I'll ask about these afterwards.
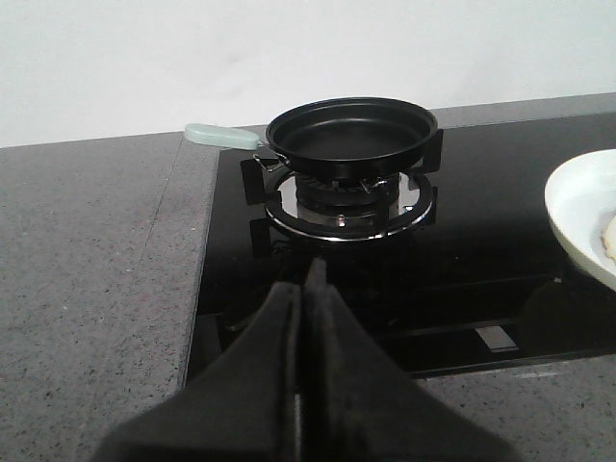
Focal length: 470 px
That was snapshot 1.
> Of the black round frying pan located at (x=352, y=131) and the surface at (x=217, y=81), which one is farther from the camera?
The surface at (x=217, y=81).
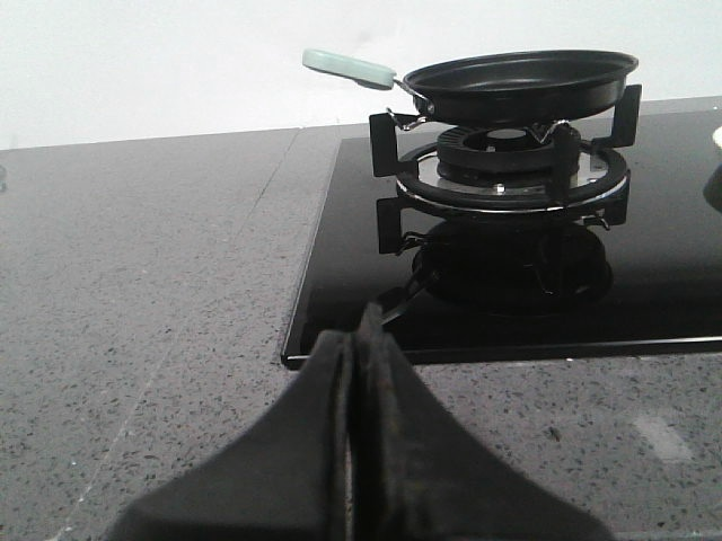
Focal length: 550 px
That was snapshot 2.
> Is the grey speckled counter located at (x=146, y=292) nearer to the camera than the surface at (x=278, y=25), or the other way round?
The grey speckled counter located at (x=146, y=292).
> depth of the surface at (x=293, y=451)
72 millimetres.
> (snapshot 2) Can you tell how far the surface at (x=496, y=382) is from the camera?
232 millimetres.
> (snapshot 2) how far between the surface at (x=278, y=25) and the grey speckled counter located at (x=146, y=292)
448 millimetres.
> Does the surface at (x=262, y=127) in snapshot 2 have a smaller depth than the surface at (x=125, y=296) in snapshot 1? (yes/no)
No.
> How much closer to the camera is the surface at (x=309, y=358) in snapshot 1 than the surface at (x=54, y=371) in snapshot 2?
164 millimetres.
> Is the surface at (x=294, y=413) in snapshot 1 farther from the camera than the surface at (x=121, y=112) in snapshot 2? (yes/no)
No.
